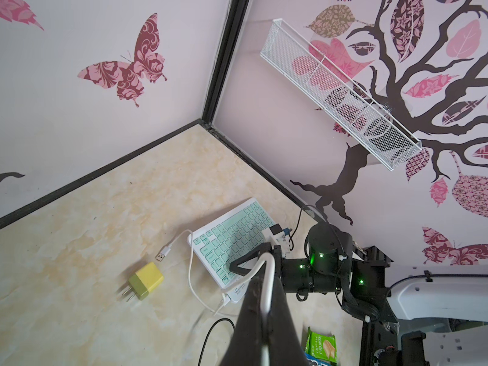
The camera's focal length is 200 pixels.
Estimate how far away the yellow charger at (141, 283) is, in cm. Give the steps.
Real span ≈ 4.1 cm
Edges: (133, 274), (149, 292)
Span in the image = √((149 - 133)² + (292 - 274)²) = 24 px
Distance = focal length · real span / span in the image = 200 · 4.1 / 24 = 34.2 cm
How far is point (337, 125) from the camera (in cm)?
57.0
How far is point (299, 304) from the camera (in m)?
0.483
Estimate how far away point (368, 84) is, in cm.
48.7
